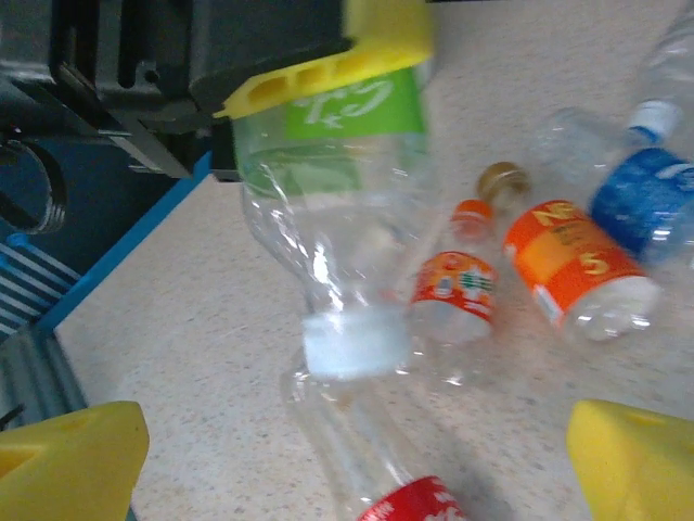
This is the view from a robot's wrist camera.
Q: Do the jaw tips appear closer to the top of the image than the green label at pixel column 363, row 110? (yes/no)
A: No.
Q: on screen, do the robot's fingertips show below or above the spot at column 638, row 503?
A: The robot's fingertips appear above the spot at column 638, row 503 in the picture.
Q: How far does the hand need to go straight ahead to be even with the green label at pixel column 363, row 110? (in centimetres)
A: That'd be 5 centimetres.
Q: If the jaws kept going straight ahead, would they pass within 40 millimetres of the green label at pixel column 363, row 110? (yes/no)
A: No
